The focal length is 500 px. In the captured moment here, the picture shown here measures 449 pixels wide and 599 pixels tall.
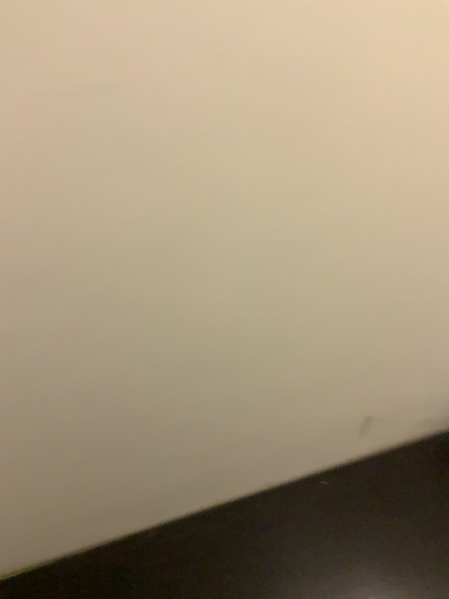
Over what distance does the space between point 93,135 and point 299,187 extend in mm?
277

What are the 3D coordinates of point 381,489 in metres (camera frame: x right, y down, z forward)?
(0.38, 0.47, 1.21)

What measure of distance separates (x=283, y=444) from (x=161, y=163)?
2.49 ft

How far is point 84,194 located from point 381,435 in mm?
978

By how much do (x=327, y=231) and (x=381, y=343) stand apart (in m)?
0.35

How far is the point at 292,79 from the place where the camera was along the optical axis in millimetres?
573

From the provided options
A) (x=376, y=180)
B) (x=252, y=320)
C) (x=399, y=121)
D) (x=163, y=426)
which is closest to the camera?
(x=399, y=121)

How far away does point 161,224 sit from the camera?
65 centimetres

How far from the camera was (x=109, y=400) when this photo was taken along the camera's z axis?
2.80ft

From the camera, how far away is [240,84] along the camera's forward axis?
56cm

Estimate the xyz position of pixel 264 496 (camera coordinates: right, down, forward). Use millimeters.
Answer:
(100, 495, 1228)

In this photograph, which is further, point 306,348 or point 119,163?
point 306,348

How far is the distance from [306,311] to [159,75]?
462 millimetres

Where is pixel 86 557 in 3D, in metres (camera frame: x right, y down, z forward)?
(-0.32, 0.61, 1.16)

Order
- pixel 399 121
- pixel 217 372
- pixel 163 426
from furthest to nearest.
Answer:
pixel 163 426, pixel 217 372, pixel 399 121

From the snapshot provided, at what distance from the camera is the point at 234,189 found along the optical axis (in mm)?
652

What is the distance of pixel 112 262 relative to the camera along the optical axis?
0.67 metres

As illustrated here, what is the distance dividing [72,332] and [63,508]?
50 centimetres

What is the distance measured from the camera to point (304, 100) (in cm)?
59

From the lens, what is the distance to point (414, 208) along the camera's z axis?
76 cm

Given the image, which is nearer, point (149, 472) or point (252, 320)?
point (252, 320)

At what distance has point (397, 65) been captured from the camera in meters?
0.60

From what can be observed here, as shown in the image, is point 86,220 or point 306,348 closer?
point 86,220
